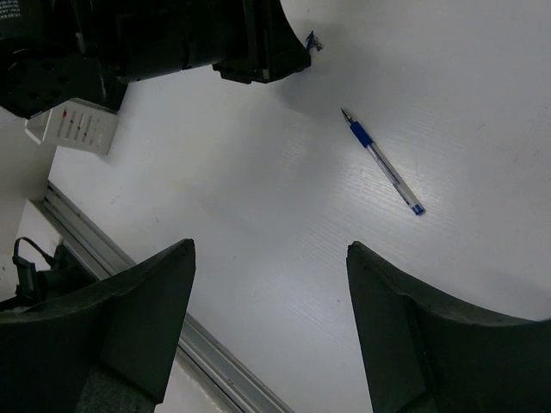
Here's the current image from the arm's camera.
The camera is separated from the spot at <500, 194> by 0.277 meters.
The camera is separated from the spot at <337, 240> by 0.353 meters.
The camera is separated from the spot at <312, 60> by 0.387 meters.
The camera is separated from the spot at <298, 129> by 0.391 meters.
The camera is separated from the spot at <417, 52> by 0.324 meters.
